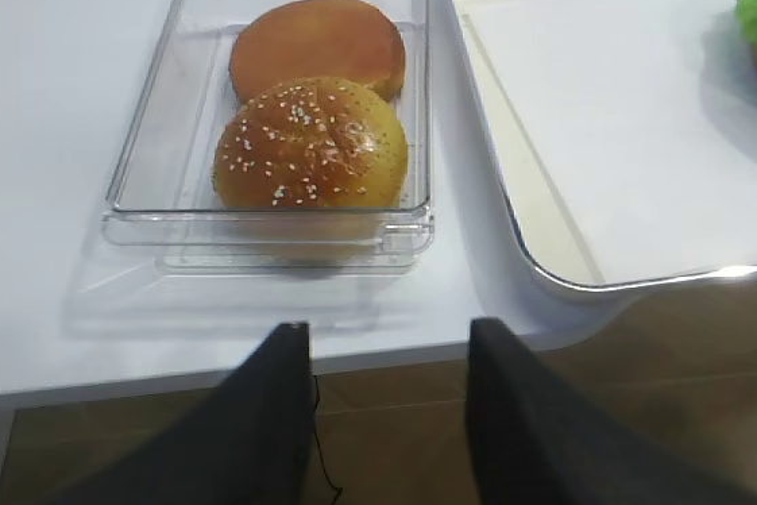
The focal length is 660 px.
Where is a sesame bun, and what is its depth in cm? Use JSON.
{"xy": [308, 143], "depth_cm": 29.1}
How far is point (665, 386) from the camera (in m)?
1.074
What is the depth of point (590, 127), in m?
0.342
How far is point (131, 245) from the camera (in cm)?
31.4
